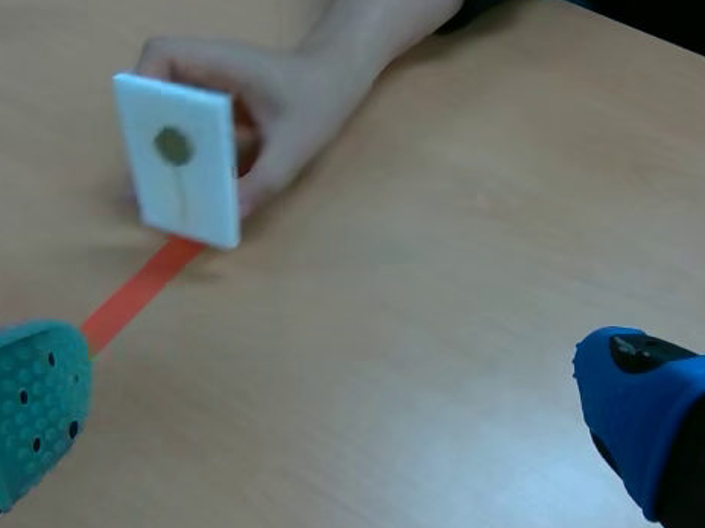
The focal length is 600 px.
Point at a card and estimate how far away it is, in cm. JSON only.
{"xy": [178, 128], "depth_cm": 29.3}
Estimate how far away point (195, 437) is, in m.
0.302
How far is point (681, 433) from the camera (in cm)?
8.6
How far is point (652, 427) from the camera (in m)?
0.090
